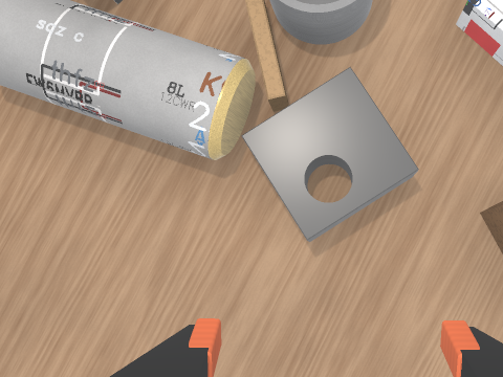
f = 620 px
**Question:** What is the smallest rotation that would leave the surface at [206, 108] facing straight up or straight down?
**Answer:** 16°.

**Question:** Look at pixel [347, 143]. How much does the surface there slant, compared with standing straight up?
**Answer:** 90°.

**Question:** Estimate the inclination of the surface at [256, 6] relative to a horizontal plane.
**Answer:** 0°.

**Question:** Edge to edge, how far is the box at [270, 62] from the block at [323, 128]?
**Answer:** 6 millimetres.

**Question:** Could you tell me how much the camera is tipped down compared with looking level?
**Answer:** 80°.

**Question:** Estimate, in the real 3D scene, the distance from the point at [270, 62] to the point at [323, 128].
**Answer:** 44 millimetres.

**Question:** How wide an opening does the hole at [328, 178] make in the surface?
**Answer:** 24 millimetres.

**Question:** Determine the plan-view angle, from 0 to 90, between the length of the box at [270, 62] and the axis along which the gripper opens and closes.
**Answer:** 77°.

